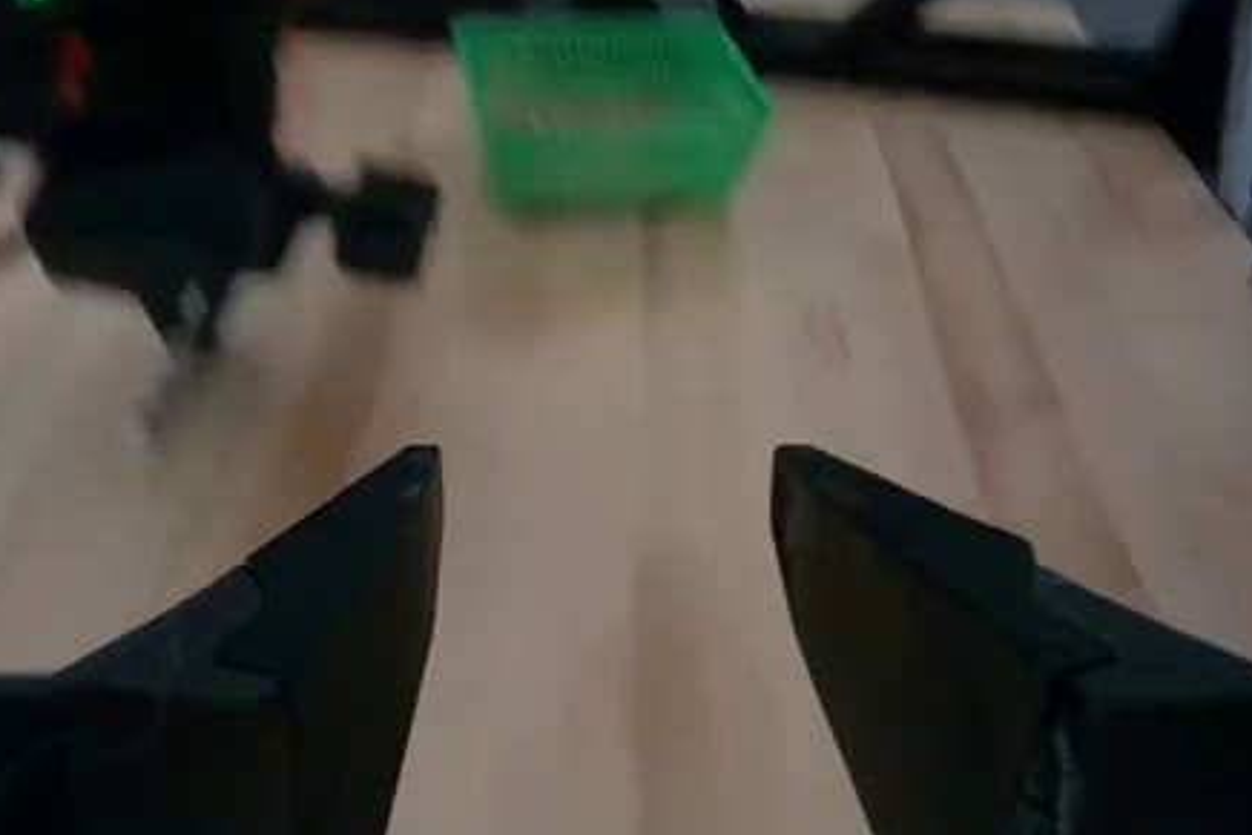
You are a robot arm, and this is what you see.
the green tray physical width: 16.8 centimeters
